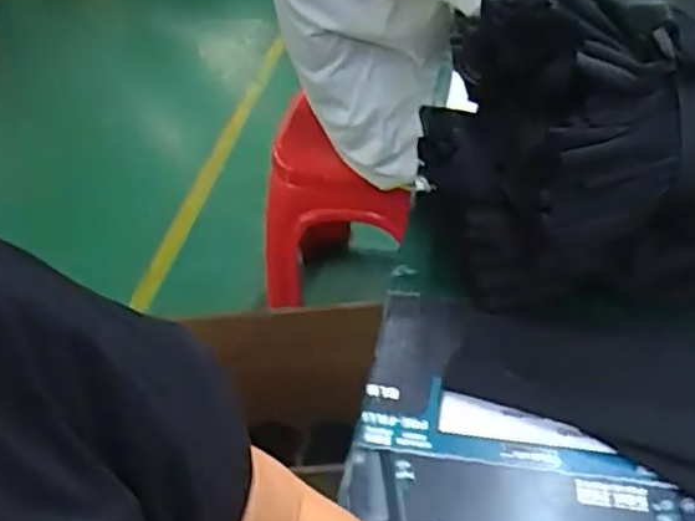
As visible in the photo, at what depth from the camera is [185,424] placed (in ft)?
0.938

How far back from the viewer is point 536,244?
49.1 centimetres

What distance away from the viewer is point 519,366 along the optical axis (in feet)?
1.702

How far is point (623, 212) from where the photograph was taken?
45.4 cm

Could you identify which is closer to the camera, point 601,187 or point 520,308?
point 601,187

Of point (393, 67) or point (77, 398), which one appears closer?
point (77, 398)

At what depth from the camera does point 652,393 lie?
0.477 meters

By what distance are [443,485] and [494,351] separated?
0.104 metres

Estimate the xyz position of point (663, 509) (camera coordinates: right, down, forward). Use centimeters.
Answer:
(18.3, 14.3, 44.7)

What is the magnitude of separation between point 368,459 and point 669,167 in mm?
254

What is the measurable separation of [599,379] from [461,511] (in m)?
0.124

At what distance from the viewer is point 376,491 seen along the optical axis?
18.64 inches

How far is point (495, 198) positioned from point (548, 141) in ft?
0.300

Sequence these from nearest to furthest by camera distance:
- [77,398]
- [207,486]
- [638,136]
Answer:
[77,398] < [207,486] < [638,136]

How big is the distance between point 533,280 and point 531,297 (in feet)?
0.058

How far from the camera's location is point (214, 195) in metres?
1.814

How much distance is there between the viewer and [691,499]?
0.448 m

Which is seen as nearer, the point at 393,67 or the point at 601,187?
the point at 601,187

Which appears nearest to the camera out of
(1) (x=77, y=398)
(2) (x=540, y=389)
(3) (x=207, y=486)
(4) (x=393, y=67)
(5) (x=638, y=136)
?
(1) (x=77, y=398)

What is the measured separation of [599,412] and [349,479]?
0.162m

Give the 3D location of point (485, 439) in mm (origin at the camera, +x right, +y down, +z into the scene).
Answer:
(88, 114, 493)

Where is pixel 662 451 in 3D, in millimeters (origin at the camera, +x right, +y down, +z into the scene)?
(189, 114, 463)

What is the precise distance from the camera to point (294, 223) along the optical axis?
3.999ft
